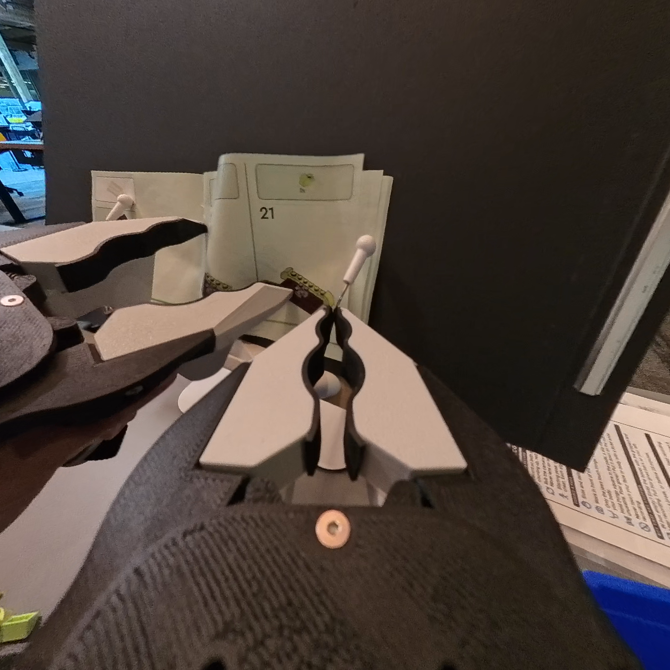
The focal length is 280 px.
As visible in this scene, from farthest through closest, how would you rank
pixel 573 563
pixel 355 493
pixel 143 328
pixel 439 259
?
pixel 355 493
pixel 439 259
pixel 143 328
pixel 573 563

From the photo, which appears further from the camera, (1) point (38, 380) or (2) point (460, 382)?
(2) point (460, 382)

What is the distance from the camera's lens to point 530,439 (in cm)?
13.6

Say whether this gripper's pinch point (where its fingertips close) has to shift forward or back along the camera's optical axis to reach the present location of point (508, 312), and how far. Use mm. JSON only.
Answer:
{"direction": "back", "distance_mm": 22}

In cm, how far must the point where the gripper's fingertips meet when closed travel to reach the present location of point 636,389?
43.7

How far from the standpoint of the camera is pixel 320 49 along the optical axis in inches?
5.63

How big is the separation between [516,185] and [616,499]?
302 mm

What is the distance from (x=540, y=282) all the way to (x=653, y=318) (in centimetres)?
4.0

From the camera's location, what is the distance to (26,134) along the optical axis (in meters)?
3.24

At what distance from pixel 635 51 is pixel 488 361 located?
0.402ft

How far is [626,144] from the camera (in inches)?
4.08

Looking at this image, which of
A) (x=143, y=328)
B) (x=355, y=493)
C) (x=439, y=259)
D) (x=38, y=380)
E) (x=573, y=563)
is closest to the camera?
(x=573, y=563)

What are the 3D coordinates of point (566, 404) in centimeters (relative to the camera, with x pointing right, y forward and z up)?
(10.4, 12.7, -3.2)

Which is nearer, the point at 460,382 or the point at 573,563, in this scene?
the point at 573,563

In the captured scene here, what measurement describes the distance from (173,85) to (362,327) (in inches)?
8.33

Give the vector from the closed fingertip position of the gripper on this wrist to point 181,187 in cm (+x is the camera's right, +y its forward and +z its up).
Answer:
(-10.8, 4.6, 9.0)

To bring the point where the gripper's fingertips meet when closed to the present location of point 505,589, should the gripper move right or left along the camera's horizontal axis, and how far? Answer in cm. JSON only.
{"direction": "right", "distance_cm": 2.6}

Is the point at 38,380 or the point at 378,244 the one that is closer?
the point at 38,380

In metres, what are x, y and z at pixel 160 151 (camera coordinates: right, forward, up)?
(-0.125, 0.200, 0.130)

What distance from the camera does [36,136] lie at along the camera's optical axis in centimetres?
318.0

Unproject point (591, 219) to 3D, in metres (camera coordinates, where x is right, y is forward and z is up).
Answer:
(0.102, 0.112, 0.046)

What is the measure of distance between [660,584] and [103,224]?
0.44 meters

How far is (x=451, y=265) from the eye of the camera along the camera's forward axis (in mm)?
137

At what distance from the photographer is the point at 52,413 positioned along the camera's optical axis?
0.292 feet

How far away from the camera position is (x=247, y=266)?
0.17 metres

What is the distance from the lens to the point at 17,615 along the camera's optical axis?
18.8 cm

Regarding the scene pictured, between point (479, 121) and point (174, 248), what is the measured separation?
0.20 metres
